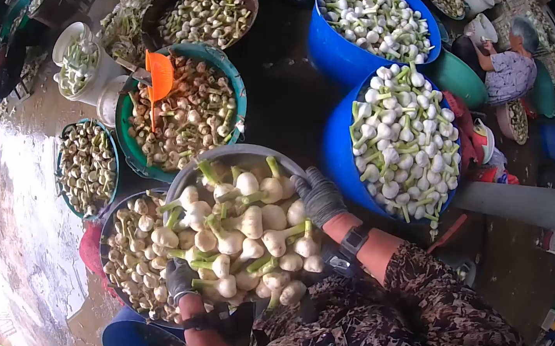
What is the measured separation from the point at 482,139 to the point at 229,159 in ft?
3.970

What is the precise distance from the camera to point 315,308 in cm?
42.4

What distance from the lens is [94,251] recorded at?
0.956 m

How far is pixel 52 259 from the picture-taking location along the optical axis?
45.91 inches

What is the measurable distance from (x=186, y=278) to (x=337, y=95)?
1036mm

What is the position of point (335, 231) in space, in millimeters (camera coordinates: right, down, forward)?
(105, 104, 411)

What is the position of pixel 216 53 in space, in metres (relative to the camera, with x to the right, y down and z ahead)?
(-0.222, -0.456, 0.802)

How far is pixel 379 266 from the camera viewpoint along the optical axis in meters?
0.343

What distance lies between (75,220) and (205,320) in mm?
1423

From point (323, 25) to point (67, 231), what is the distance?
1959mm

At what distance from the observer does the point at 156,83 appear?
2.329 ft

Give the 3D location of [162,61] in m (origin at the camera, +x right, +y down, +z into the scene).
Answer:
(-0.392, -0.391, 0.694)

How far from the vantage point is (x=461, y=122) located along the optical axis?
868mm

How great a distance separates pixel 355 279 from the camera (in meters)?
0.561

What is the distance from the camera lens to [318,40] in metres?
0.945

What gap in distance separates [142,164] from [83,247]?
777 millimetres

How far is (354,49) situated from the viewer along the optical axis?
80.2 cm

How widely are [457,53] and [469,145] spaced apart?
68.9cm
